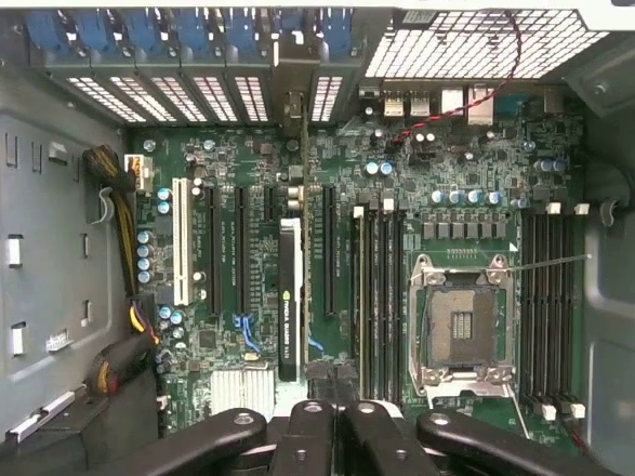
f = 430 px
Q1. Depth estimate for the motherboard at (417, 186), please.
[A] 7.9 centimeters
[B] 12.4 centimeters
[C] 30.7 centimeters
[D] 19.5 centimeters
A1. C

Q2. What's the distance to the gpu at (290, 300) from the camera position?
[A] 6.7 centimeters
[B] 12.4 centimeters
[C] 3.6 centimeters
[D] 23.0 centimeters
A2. D

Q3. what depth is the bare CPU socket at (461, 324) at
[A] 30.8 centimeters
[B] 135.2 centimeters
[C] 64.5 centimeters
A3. A

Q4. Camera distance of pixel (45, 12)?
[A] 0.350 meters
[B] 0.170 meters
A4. B

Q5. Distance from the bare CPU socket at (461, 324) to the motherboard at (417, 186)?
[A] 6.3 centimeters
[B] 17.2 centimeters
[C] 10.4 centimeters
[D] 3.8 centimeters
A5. C

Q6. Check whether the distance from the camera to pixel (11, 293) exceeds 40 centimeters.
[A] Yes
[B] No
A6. B

